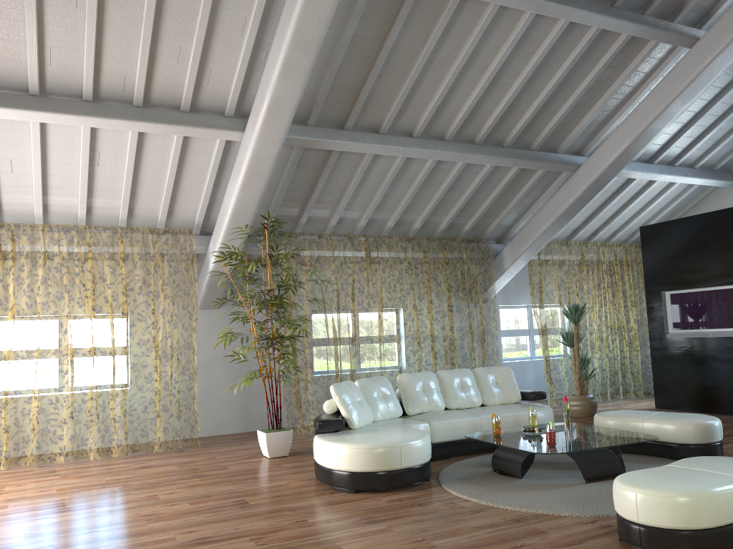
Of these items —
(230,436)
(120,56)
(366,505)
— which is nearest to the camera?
(366,505)

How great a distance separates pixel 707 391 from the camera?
27.1 feet

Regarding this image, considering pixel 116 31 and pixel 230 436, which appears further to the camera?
pixel 230 436

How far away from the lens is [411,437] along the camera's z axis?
199 inches

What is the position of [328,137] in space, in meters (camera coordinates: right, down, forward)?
(-0.39, -1.44, 6.66)

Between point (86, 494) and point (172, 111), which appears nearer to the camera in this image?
point (86, 494)

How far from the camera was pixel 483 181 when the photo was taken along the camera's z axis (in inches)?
330

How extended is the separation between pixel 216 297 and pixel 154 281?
16.9ft

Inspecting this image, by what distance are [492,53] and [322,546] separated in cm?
500

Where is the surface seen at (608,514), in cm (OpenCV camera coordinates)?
(152, 150, 397)

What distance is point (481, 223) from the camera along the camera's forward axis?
30.5 ft

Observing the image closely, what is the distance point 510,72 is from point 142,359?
9846mm

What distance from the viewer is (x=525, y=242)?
29.7ft

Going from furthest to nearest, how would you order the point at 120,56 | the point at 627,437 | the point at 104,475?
the point at 104,475 → the point at 120,56 → the point at 627,437

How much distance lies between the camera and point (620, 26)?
20.4ft

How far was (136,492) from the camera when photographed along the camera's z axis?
17.1 feet

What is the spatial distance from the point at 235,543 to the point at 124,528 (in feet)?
3.04

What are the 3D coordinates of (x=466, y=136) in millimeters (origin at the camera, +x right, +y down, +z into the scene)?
(1182, -1631, 7516)

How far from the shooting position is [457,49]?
20.7 ft

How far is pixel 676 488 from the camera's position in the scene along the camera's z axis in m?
3.23

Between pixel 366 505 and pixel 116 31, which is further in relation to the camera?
pixel 116 31

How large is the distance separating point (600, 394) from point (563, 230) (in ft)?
24.3

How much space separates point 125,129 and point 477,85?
361 cm
